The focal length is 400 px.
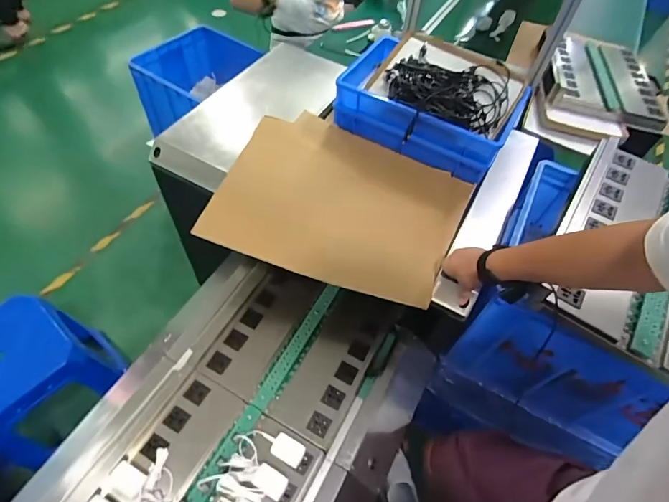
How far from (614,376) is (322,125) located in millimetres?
857

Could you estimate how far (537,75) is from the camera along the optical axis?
1233mm

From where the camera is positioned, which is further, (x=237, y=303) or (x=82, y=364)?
(x=82, y=364)

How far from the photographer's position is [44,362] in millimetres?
1064

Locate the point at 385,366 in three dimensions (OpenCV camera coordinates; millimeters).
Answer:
(115, 263, 905)

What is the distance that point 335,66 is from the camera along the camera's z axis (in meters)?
1.248

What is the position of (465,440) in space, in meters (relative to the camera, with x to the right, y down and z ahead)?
(0.258, 0.374, 0.787)

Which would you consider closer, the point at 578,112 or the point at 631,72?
the point at 578,112

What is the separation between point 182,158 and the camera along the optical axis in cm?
100.2

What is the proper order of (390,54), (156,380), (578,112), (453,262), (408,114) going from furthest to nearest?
(578,112), (390,54), (408,114), (156,380), (453,262)

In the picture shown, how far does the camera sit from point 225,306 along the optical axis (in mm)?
915

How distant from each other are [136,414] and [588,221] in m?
0.947

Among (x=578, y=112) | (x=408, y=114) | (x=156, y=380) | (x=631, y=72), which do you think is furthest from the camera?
(x=631, y=72)

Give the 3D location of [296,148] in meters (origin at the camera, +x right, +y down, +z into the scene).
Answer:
(-0.092, -0.246, 0.955)

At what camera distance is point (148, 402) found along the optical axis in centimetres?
79.3

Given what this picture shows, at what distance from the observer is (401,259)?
0.873 m

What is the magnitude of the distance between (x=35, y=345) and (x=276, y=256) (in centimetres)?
76.6

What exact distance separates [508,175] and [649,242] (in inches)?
30.95

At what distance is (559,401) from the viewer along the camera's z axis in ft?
2.852

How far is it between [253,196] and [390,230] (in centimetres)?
31.5

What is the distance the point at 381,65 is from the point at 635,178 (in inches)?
25.96

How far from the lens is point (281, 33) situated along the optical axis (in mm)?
1707

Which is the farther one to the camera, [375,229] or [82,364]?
[82,364]
